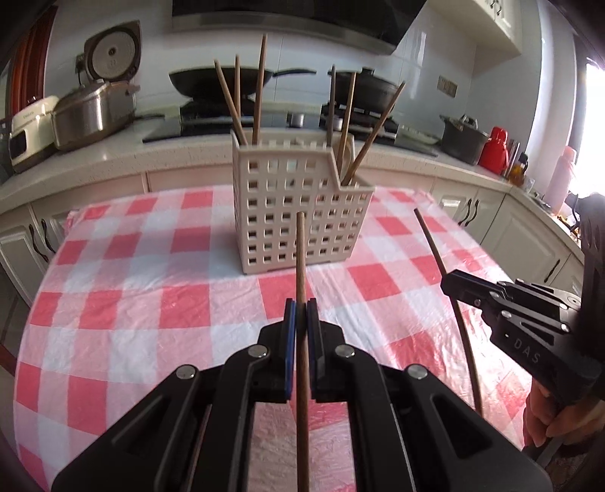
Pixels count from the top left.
From the camera's point of view, is point (408, 337) more than 10 centimeters away?
Yes
Please estimate how far point (343, 393) lies from point (279, 430). Tell me briefly.
I get 13 centimeters.
Let me know the depth of point (151, 344). Tell me briefly.
18 centimeters.
depth of point (199, 184)
Tell me briefly.
Approximately 42 centimeters.
From the camera, how far is point (343, 393)? Tell me briefly.
Point (343, 393) sits about 7 centimeters away.
Depth to point (293, 425), please. Tell me briefly.
Looks like 15 centimeters.
